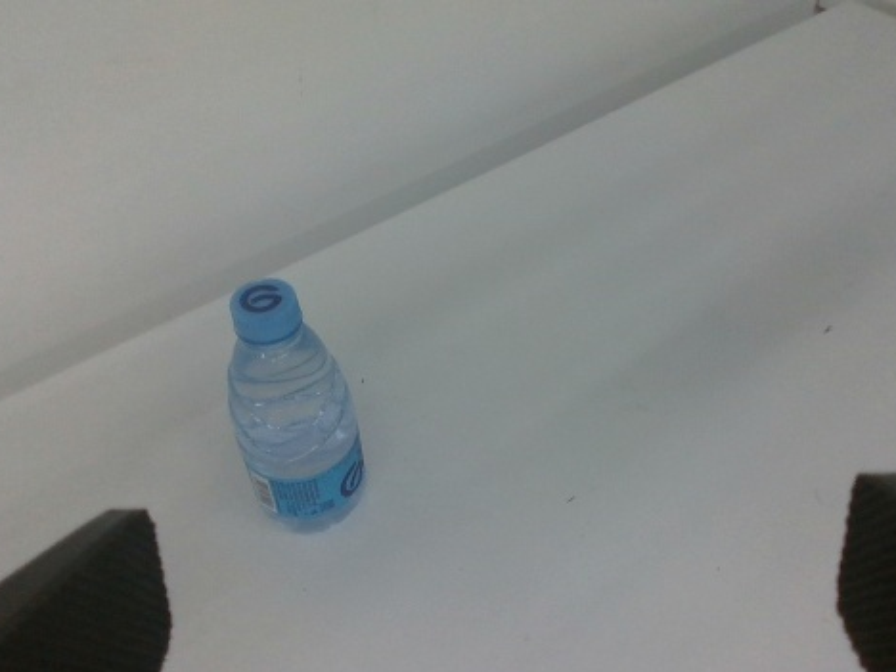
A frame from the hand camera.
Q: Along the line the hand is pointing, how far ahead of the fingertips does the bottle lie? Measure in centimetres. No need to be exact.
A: 29 cm
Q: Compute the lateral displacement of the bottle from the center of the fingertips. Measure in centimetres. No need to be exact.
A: left 9 cm
